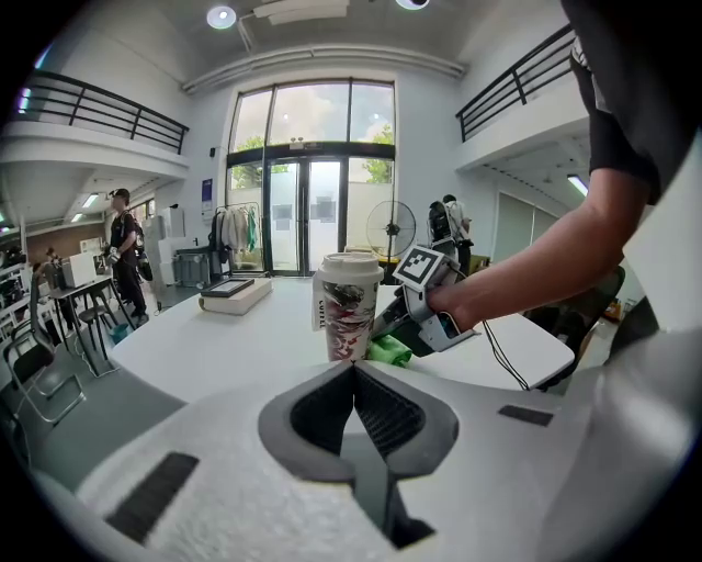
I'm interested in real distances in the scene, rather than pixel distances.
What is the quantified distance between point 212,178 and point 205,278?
2.056m

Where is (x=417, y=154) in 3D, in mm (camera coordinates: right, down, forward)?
(1249, -2361, 2559)

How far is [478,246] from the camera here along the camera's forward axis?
2.995m

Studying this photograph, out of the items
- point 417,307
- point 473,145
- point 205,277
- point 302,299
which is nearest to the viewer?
point 417,307

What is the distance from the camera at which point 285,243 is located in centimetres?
325.1

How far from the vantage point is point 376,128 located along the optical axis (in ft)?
8.569

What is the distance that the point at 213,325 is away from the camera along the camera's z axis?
34.1 centimetres

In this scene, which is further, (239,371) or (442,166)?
(442,166)

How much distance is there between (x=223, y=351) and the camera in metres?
0.263

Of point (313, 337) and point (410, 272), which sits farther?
point (313, 337)

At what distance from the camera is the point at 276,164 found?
9.136 feet

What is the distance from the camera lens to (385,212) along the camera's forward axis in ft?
9.734

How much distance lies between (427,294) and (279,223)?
3522mm

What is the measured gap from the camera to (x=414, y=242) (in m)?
2.992

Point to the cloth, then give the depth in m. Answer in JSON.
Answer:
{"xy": [389, 352], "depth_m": 0.243}

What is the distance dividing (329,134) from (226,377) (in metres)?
3.882

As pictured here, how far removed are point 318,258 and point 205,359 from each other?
10.523ft

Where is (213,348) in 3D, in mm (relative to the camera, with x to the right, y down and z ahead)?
(-279, 141, 264)

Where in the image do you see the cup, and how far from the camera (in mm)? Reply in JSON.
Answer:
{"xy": [349, 307], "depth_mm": 200}
